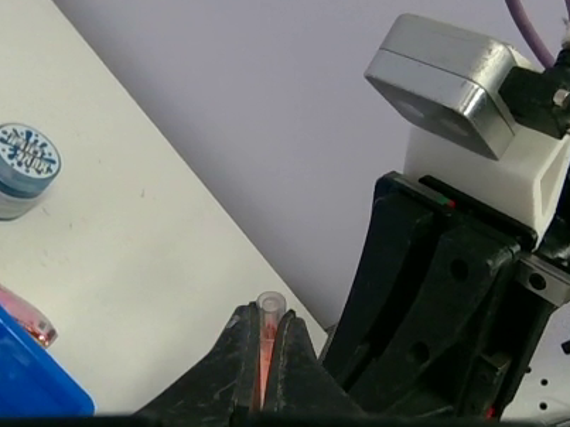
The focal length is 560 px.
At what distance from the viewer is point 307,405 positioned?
0.268ft

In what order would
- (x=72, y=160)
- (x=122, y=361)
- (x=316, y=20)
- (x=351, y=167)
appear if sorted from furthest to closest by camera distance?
1. (x=351, y=167)
2. (x=316, y=20)
3. (x=72, y=160)
4. (x=122, y=361)

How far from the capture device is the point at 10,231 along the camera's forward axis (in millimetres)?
536

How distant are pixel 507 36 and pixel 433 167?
1.818 feet

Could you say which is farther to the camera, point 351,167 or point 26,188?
point 351,167

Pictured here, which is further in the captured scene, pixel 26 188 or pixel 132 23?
pixel 132 23

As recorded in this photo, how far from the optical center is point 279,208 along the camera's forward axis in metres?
0.85

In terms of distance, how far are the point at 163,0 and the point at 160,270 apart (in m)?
0.39

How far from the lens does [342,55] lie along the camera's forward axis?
0.75m

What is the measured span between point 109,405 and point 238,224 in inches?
16.46

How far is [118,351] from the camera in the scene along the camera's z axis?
0.55 meters

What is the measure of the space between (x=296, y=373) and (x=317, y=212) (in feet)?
2.44

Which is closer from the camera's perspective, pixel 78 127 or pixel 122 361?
pixel 122 361

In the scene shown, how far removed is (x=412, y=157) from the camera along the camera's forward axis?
217 mm

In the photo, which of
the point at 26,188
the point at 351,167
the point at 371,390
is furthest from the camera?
the point at 351,167

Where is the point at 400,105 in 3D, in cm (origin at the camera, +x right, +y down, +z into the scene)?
(3.9, -3.6, 19.2)

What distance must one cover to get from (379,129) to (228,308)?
0.32 meters

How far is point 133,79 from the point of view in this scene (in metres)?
0.85

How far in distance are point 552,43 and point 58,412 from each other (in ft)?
2.08

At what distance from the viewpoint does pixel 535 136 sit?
7.05 inches

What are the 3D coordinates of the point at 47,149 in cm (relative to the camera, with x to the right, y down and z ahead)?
(-22.3, -6.0, 53.1)

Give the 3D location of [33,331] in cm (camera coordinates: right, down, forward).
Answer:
(-20.3, 9.5, 44.3)

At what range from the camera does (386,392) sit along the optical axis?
0.20m
